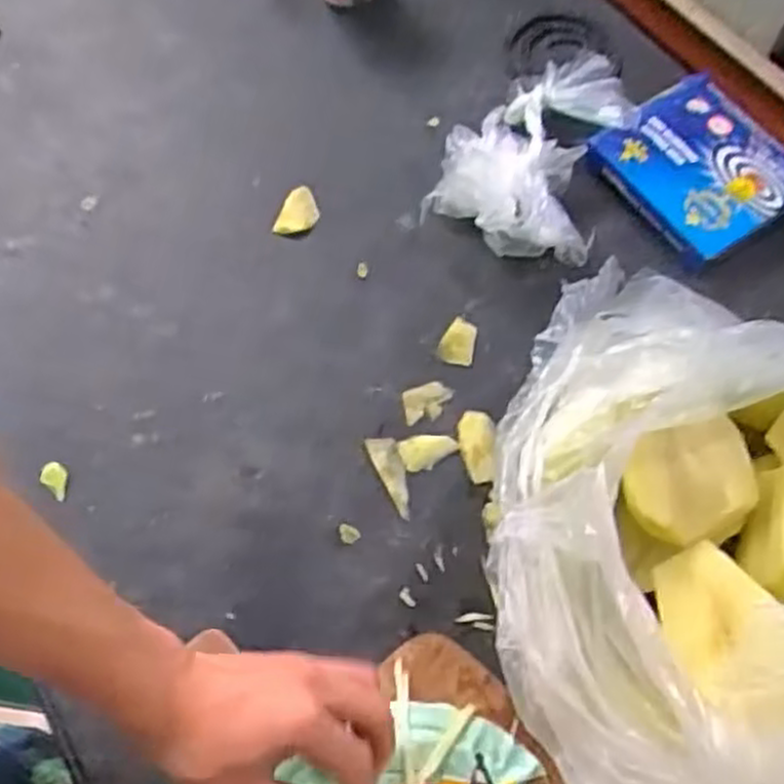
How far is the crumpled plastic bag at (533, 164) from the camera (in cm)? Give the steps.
Opposite edges: (583, 50), (509, 257)
Real size ≈ 19.3 cm
Apparent size = √((583 − 509)² + (257 − 50)²) = 220 px
Focal length ≈ 800 px
Depth = focal length × real size ÷ apparent size = 800 × 19.3 ÷ 220 = 70.2 cm
